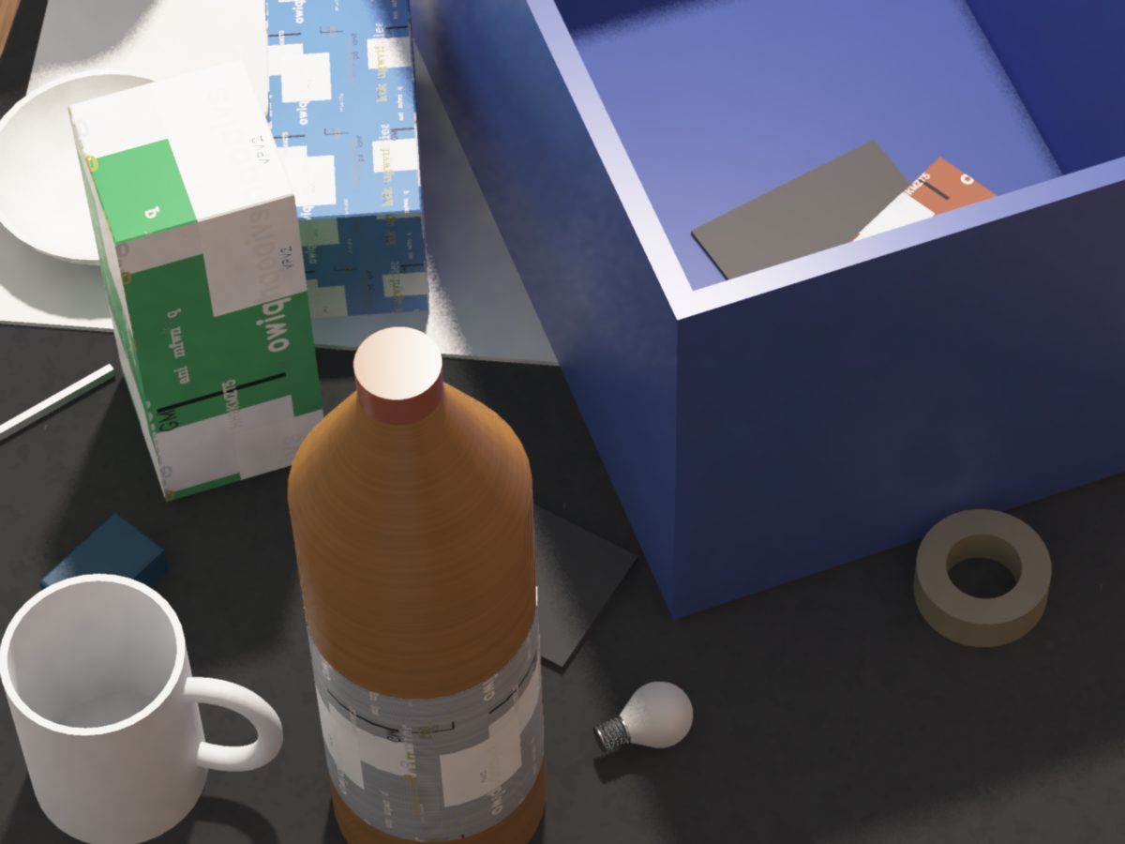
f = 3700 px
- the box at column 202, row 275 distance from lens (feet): 4.9
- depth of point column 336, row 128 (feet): 5.3
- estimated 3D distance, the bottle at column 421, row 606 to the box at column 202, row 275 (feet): 0.7
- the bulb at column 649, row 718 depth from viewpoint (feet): 5.0
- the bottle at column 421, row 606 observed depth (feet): 4.3
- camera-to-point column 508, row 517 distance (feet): 4.3
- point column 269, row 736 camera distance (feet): 4.8
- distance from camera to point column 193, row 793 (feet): 5.0
